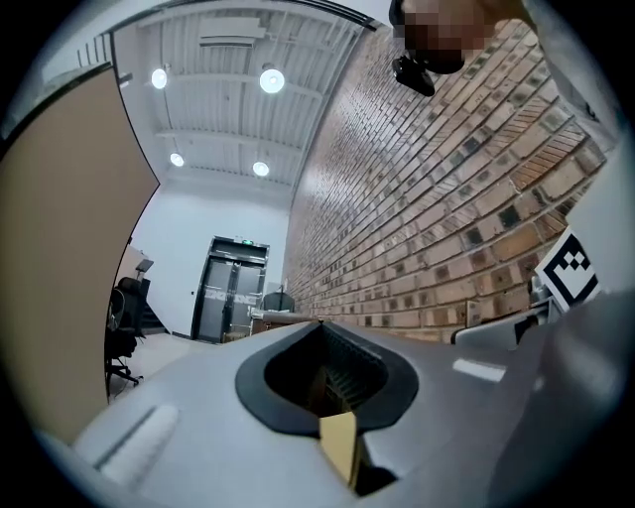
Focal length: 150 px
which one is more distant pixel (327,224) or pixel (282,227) Pixel (282,227)
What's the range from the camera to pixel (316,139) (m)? 3.22 m
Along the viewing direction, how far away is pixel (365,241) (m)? 0.78 m
